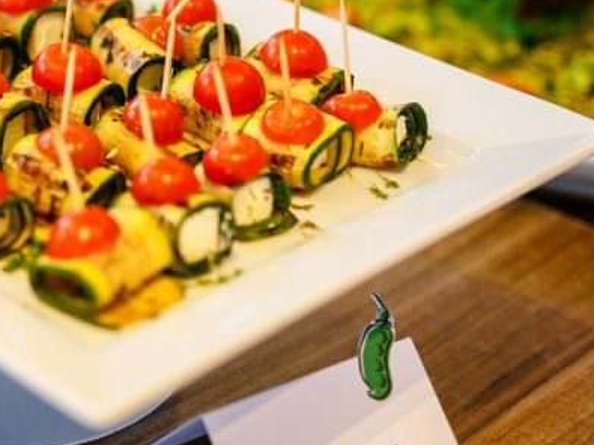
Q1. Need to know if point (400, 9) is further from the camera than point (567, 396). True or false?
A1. True.

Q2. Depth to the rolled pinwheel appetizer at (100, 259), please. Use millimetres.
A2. Roughly 856 millimetres.

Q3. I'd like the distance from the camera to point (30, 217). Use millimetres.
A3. Roughly 908 millimetres.

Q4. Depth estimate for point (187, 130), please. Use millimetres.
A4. Roughly 982 millimetres.

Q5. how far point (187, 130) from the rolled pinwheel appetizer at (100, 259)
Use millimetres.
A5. Roughly 139 millimetres.

